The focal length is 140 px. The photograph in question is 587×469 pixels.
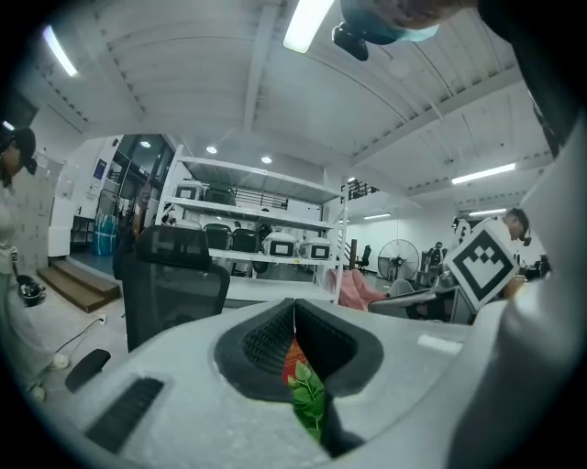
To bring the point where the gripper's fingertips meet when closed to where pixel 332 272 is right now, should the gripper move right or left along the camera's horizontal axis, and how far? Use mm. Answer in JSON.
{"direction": "right", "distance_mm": 569}

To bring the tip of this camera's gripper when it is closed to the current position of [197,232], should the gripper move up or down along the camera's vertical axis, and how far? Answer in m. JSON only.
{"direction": "up", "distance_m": 0.053}

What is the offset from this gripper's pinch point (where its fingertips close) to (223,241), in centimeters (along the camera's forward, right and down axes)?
(119.7, -71.1, 3.9)

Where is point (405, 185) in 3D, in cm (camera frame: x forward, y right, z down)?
(291.7, 291.6, -121.5)

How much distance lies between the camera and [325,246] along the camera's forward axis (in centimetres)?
156.8

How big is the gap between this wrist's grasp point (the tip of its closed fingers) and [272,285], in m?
1.70

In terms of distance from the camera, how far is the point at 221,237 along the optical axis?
1300 mm

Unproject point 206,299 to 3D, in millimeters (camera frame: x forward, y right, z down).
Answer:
(516, -379, 294)

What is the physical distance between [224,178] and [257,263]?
1460 millimetres

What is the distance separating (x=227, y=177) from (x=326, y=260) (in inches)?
59.28

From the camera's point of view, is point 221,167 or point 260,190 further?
point 260,190

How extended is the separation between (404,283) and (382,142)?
221.4cm

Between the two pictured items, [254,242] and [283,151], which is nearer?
[254,242]

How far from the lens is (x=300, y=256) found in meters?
1.58

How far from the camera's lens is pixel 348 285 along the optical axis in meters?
2.00

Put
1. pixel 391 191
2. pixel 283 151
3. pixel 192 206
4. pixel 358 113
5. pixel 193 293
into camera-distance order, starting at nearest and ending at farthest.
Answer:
1. pixel 193 293
2. pixel 192 206
3. pixel 358 113
4. pixel 283 151
5. pixel 391 191

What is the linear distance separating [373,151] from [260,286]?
8.749 ft

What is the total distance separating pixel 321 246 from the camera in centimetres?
155.2

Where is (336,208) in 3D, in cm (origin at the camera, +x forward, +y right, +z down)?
(216.1, 69.0, -38.5)

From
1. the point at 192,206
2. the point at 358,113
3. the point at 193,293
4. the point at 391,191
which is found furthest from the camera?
the point at 391,191

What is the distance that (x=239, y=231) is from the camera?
1436mm

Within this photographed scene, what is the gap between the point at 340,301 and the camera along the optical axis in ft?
5.59

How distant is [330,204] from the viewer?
2.13 metres

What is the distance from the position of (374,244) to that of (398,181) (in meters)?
3.09

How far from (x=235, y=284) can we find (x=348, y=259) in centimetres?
479.2

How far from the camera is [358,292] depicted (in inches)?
77.53
